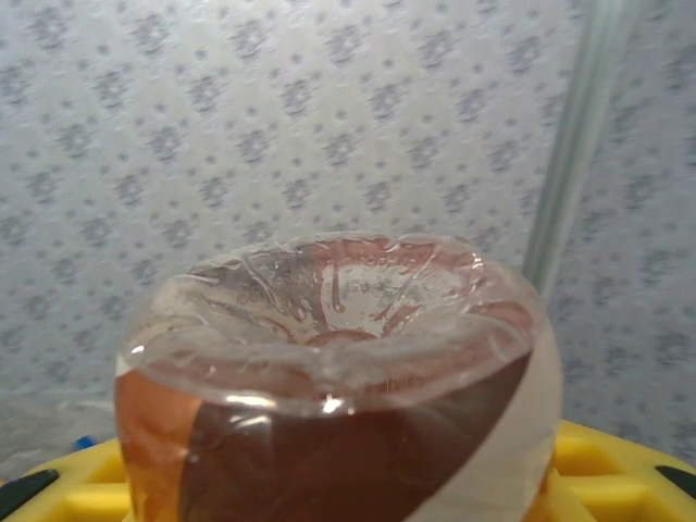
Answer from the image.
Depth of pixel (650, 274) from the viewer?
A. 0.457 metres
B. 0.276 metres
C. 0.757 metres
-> A.
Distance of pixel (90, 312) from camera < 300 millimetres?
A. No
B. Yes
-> A.
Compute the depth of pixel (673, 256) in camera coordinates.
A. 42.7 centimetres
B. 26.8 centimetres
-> A.
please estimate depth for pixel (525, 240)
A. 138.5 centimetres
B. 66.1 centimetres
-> B.
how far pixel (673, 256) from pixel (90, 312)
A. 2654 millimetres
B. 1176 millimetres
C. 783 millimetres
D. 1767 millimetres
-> C.
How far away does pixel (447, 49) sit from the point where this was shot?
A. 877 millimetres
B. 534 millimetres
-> B.
